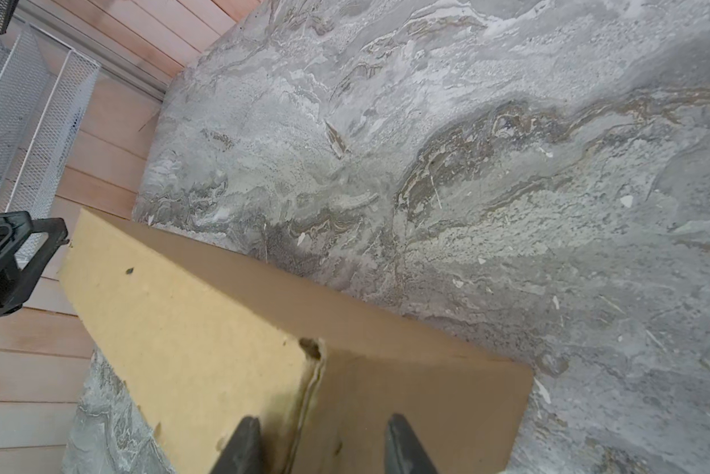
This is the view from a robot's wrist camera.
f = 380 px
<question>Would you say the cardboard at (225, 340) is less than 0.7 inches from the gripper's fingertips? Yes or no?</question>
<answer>no</answer>
